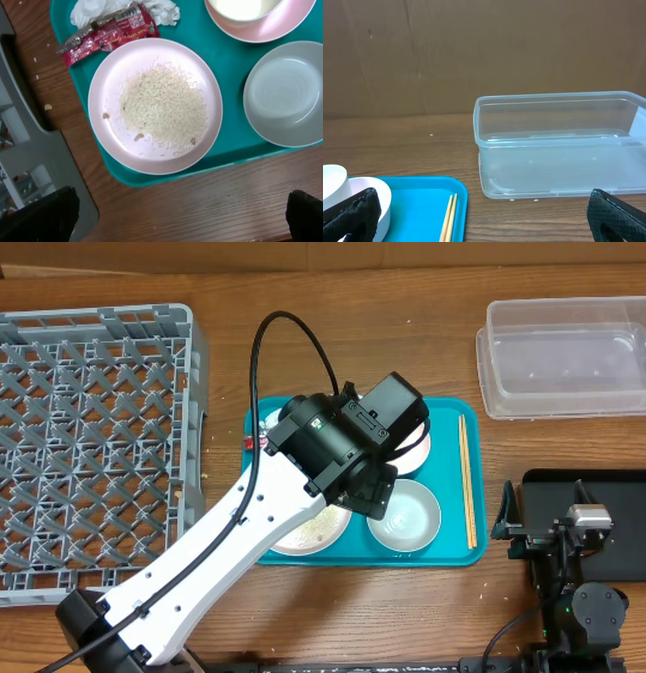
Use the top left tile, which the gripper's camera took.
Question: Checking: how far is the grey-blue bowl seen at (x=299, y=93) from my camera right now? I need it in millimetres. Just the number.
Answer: 268

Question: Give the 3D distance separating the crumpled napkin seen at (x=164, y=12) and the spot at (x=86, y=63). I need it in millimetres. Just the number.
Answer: 133

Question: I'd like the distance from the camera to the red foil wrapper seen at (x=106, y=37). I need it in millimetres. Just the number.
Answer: 288

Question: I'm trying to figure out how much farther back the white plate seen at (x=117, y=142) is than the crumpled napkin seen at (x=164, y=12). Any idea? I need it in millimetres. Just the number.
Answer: 61

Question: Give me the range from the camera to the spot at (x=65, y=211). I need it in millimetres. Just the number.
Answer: 90

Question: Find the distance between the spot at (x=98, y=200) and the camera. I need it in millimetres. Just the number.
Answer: 374

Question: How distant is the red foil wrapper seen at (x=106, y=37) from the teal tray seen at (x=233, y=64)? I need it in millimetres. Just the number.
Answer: 169

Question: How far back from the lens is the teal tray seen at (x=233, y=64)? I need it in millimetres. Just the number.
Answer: 283

